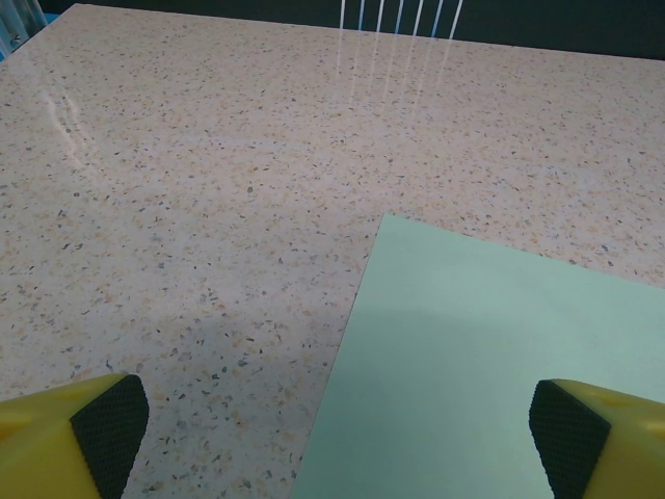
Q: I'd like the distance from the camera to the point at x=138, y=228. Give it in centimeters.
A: 22.2cm
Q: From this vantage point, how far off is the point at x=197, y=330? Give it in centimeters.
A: 18.5cm
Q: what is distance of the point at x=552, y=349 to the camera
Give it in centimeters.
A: 19.0cm
